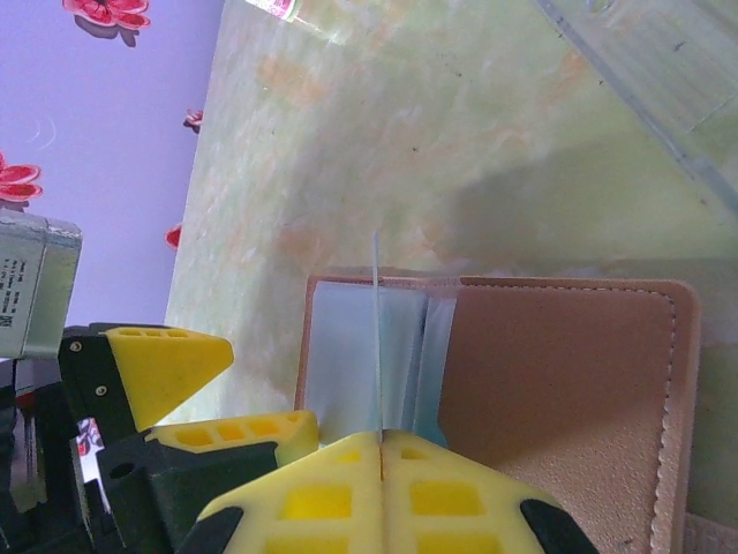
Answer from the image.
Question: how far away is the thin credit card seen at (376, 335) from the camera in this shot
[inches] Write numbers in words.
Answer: six inches

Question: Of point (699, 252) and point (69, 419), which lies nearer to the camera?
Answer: point (699, 252)

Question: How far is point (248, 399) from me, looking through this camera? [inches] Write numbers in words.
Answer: eleven inches

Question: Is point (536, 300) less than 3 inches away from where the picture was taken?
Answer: no

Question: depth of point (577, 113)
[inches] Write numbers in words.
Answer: five inches

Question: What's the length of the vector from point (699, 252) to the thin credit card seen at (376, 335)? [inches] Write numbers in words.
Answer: four inches

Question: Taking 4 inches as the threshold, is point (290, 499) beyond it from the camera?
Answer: no

